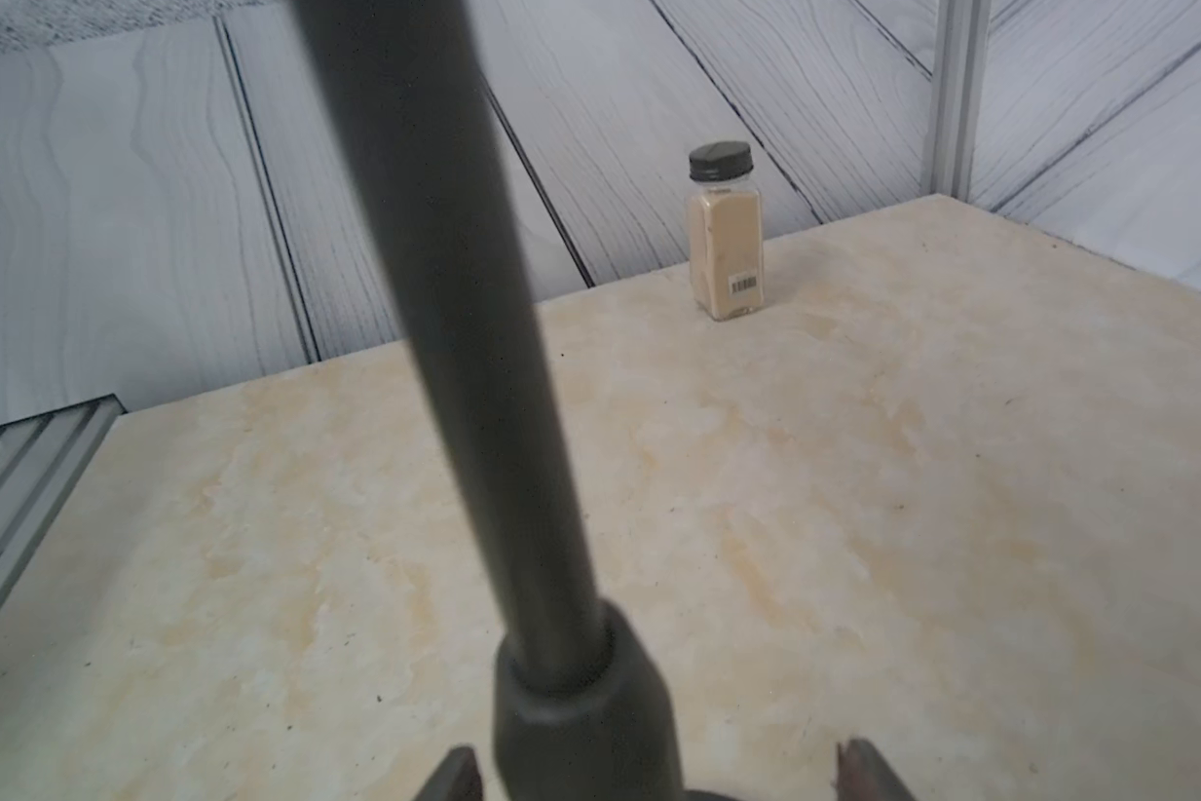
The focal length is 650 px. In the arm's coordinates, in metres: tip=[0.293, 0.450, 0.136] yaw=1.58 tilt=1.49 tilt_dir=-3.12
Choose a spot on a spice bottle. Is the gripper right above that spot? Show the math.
Spice bottle: at (723, 236)
Where the gripper would land: (667, 756)
Gap right in the picture ≈ 0.030 m
Gap up in the picture ≈ 0.370 m
Picture right, in the arm's axes = (cos(yaw), sin(yaw)) = (cos(1.58), sin(1.58)) = (-0.009, 1.000)
Picture up, in the arm's axes = (-sin(yaw), cos(yaw)) = (-1.000, -0.009)
Move = gap right × picture right + gap up × picture up = 0.030 × (-0.009, 1.000) + 0.370 × (-1.000, -0.009) = (-0.370, 0.027) m
New position = tip + move = (0.293, 0.450) + (-0.370, 0.027) = (-0.077, 0.477) m
Length of the move = √((-0.370)² + 0.027²) = 0.371 m
Lined up (within 0.02 m)? 0.371 ≥ 0.02, so no
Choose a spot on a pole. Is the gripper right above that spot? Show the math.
Pole: at (447, 265)
Where the gripper would land: (667, 756)
Gap right in the picture ≈ -0.008 m
Gap up in the picture ≈ -0.009 m, after correcting for the viewing angle (in raw pixels, the point is above the landing spot)
Picture right, in the arm's axes = (cos(yaw), sin(yaw)) = (cos(1.58), sin(1.58)) = (-0.009, 1.000)
Picture up, in the arm's axes = (-sin(yaw), cos(yaw)) = (-1.000, -0.009)
Move = gap right × picture right + gap up × picture up = -0.008 × (-0.009, 1.000) + (-0.009) × (-1.000, -0.009) = (0.009, -0.008) m
New position = tip + move = (0.293, 0.450) + (0.009, -0.008) = (0.302, 0.442) m
Length of the move = √(0.009² + (-0.008)²) = 0.012 m
Lined up (within 0.02 m)? 0.012 < 0.02, so yes
